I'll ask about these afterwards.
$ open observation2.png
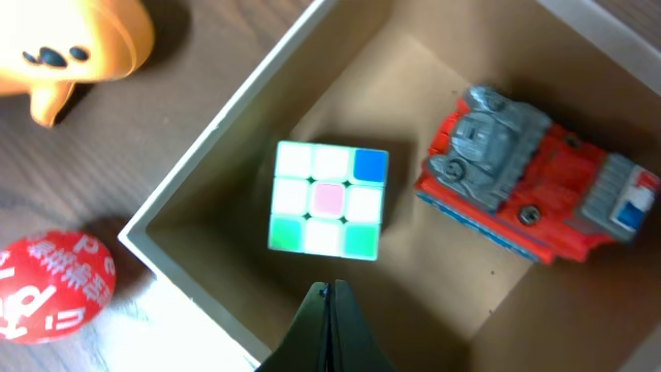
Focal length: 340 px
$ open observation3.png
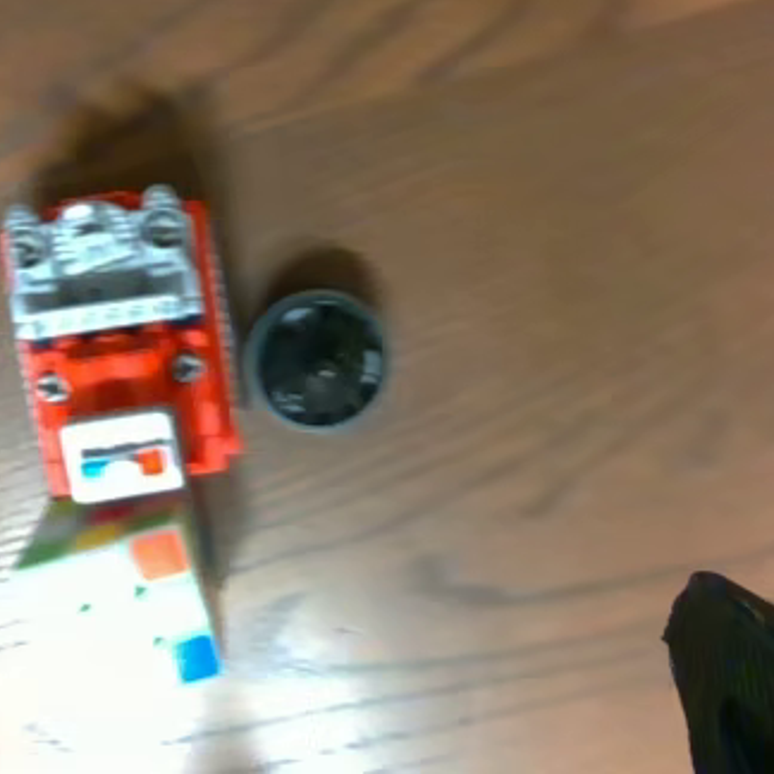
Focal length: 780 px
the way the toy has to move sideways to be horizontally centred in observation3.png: right.
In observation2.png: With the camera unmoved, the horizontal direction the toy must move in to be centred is left.
